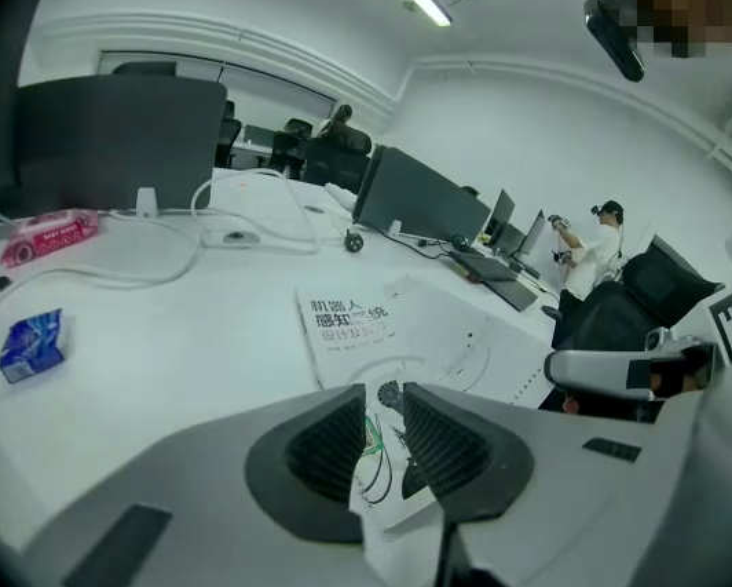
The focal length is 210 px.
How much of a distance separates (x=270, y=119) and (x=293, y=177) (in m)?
1.169

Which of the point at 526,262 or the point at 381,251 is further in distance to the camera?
the point at 526,262

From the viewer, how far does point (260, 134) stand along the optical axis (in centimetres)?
225.9

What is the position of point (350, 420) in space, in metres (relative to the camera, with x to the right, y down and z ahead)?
(-0.009, 0.064, 0.096)

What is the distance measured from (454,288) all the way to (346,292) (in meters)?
0.314

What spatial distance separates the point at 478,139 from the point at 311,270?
9.394 ft

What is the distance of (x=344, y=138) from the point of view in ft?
3.763

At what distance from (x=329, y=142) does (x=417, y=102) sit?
265.2cm

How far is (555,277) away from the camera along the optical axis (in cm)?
160.2

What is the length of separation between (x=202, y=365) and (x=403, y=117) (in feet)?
12.936

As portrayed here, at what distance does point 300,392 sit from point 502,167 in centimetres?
276.0

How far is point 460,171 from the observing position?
2221mm

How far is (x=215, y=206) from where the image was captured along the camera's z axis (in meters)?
0.417

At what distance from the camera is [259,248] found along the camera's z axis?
340 mm

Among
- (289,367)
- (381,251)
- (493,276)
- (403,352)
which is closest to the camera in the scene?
(289,367)

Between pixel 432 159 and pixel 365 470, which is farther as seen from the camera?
pixel 432 159

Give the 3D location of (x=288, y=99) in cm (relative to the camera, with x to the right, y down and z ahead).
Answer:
(-121.9, -285.2, 230.3)

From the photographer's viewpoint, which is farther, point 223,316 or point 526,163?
point 526,163

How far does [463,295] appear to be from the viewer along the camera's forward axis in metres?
0.487

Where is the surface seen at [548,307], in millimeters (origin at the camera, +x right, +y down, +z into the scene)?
(731, 67, 662)

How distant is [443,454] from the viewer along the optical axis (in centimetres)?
7.2

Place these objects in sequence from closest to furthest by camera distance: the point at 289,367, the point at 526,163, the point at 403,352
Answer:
the point at 289,367 → the point at 403,352 → the point at 526,163

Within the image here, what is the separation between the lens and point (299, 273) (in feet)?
1.060
